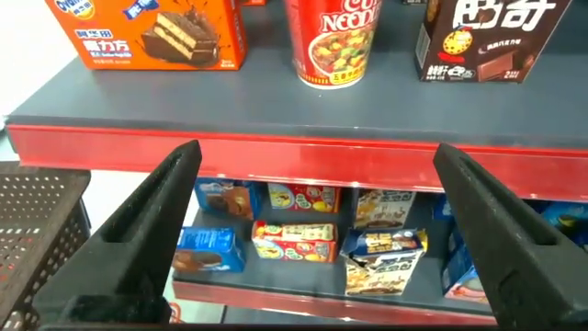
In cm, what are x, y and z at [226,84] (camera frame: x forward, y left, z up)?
(28.9, 6.4, 8.2)

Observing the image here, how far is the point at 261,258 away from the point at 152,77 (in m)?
0.384

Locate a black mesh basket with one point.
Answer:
[37, 229]

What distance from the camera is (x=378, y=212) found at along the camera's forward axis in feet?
1.859

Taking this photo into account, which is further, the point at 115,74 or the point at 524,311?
the point at 115,74

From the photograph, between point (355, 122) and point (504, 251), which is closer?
point (504, 251)

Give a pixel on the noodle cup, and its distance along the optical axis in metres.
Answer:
(332, 41), 0.235 metres

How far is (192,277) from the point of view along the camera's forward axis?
1.818ft

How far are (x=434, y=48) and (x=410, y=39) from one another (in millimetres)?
88

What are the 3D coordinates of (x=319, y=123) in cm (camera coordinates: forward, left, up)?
(24.5, -2.1, 3.7)

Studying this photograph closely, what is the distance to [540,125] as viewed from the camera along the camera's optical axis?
0.759 feet

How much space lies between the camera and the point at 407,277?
48.6cm

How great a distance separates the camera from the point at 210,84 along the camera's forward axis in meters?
0.291

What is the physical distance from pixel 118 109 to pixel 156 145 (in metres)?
0.055

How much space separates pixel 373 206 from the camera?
554 mm

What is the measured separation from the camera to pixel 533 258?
71 millimetres

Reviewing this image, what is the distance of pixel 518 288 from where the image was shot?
2.93 inches

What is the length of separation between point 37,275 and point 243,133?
205mm

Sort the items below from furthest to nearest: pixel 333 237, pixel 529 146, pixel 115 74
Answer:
pixel 333 237
pixel 115 74
pixel 529 146
